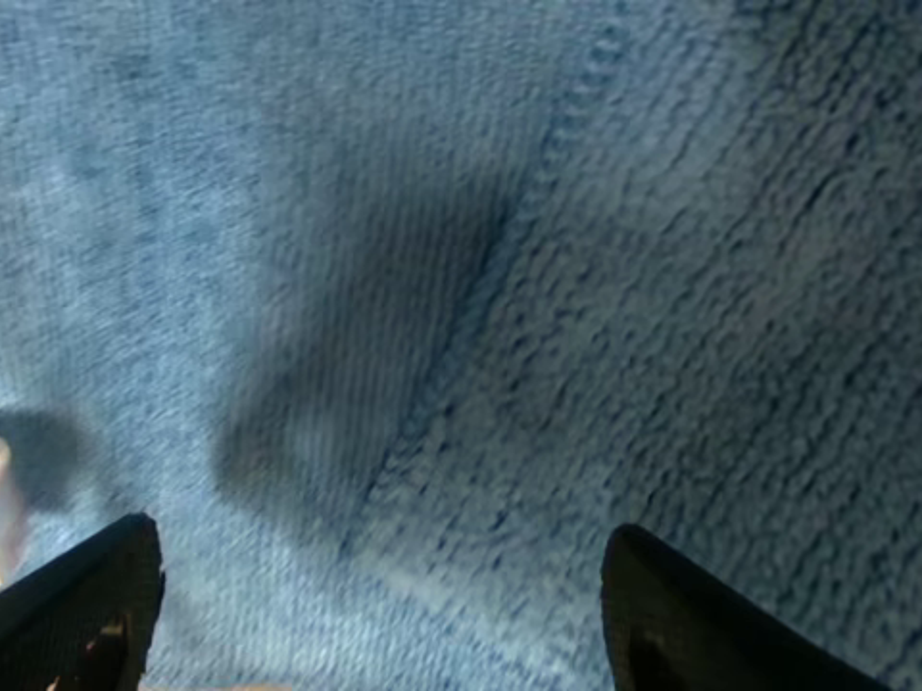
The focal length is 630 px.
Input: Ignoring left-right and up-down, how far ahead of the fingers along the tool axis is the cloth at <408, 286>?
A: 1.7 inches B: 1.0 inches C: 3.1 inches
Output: B: 1.0 inches
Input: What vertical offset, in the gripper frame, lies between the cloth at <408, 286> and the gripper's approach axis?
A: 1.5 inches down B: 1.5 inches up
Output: B: 1.5 inches up
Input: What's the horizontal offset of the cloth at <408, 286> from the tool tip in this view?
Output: 0.2 inches right
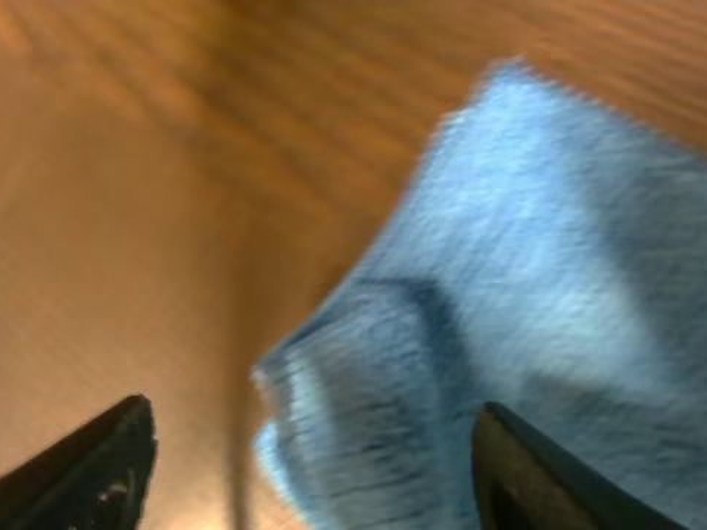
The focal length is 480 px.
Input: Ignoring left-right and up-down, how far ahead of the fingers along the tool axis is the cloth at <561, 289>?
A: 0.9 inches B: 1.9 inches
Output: B: 1.9 inches
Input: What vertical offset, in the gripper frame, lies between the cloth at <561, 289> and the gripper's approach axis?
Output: 0.3 inches up
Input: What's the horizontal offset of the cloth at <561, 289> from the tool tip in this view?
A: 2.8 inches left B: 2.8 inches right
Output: B: 2.8 inches right
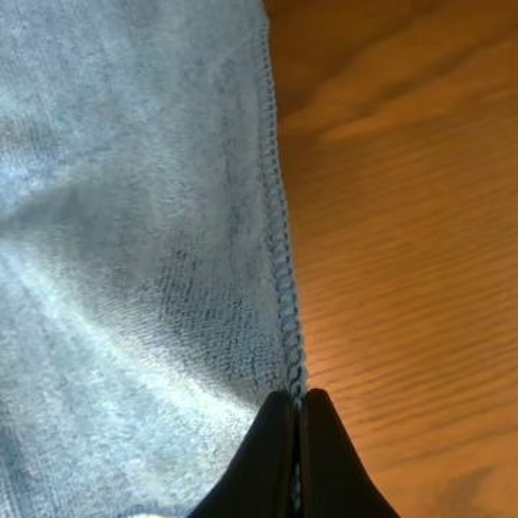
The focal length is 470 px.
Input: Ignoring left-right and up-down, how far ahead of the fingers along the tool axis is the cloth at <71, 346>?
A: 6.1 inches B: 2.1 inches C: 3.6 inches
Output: C: 3.6 inches
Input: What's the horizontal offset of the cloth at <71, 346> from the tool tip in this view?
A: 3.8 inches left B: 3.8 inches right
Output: A: 3.8 inches left
